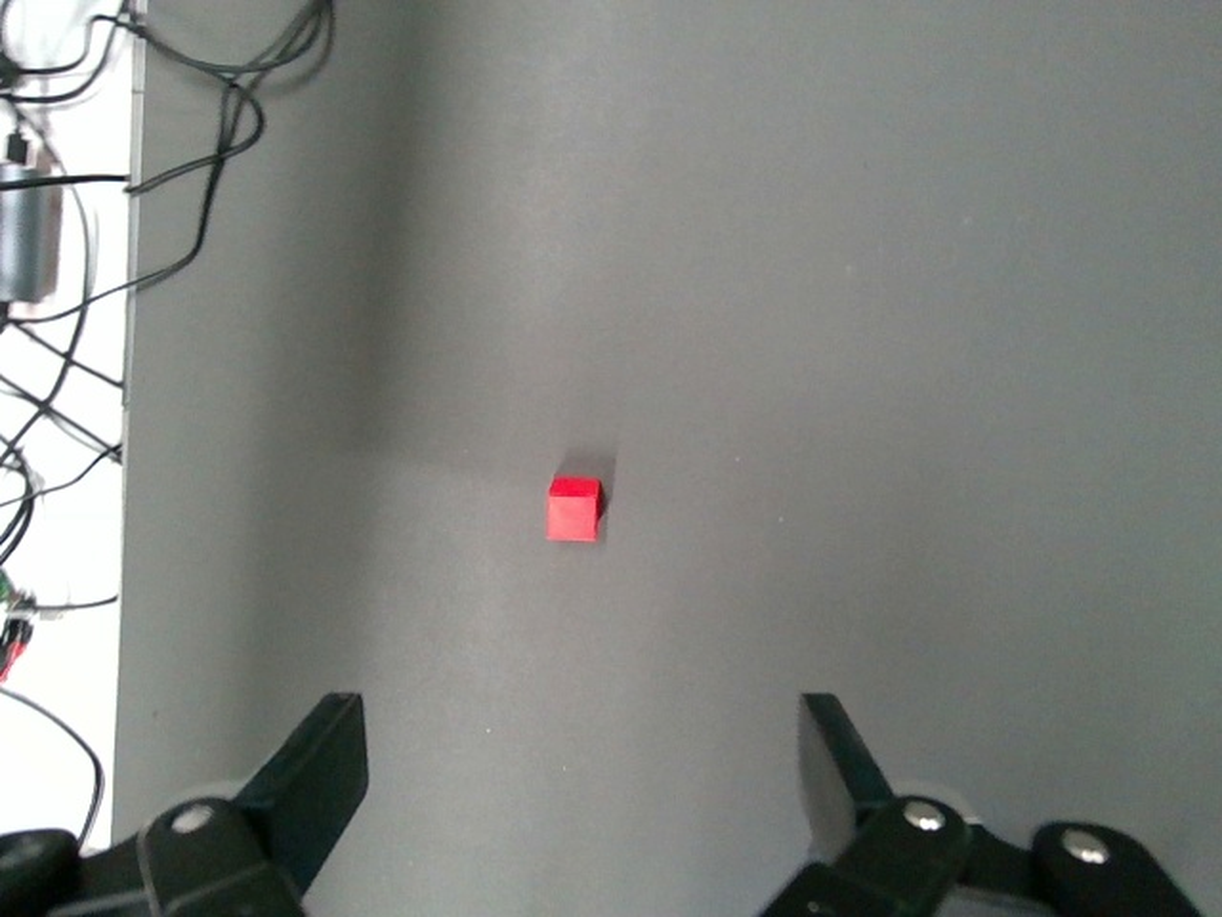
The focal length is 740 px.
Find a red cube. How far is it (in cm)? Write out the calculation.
Position in the image: (575, 497)
Edges: (571, 541), (576, 478)
Span in pixels = √((576 - 571)² + (541 - 478)²) = 63 px
True span ≈ 5.0 cm
Depth = focal length × true span / span in pixels = 740 × 5.0 / 63 = 58.7 cm
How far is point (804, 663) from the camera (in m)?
0.626
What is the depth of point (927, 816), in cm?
10.4
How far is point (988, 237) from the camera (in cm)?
55.2
